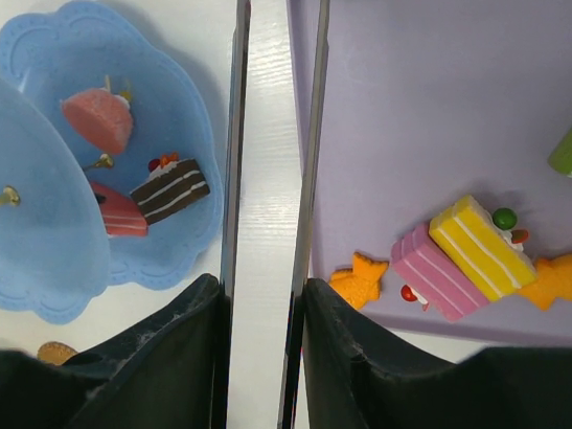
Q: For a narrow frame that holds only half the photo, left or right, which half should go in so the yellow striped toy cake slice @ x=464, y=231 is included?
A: Right.
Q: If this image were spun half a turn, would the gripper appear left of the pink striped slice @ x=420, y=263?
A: No.
